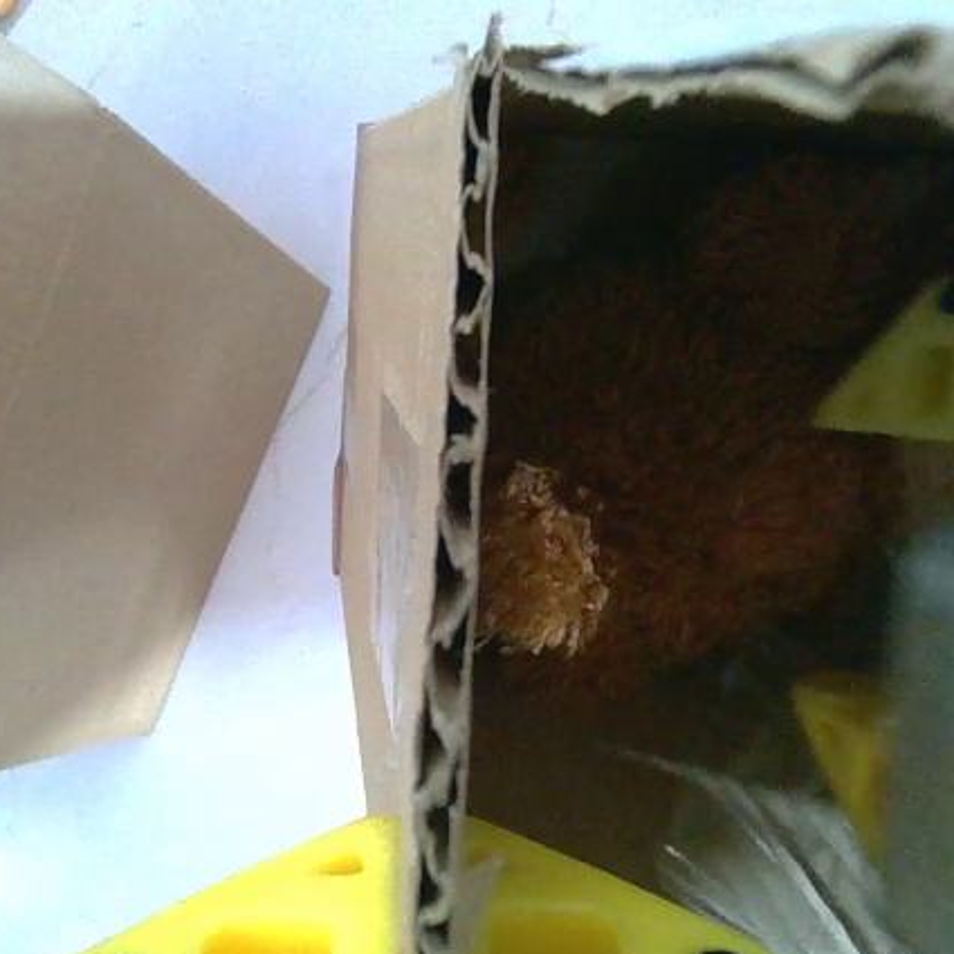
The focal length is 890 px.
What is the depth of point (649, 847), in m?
0.18
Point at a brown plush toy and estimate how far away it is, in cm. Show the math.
Position in the image: (667, 503)
Edge pixels: (692, 659), (720, 184)
Apparent size = √((720 - 692)² + (659 - 184)²) = 476 px
True size ≈ 10.2 cm
Distance from the camera = focal length · true size / apparent size = 890 · 10.2 / 476 = 19.1 cm
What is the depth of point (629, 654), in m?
0.20
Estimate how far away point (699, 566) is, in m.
0.19
